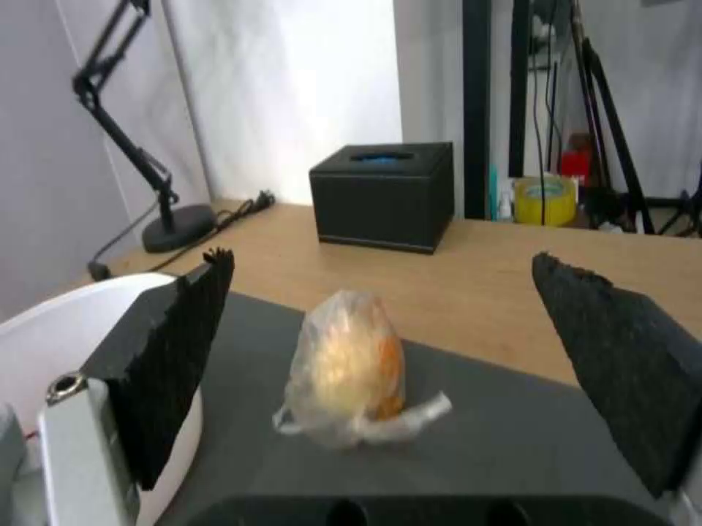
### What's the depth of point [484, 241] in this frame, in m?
about 0.537 m

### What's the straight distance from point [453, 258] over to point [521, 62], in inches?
about 29.5 in

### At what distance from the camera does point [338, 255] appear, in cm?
about 57.7 cm

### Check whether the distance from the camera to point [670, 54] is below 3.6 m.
yes

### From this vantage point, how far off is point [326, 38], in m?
about 0.609 m

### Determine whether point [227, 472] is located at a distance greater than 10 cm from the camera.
yes

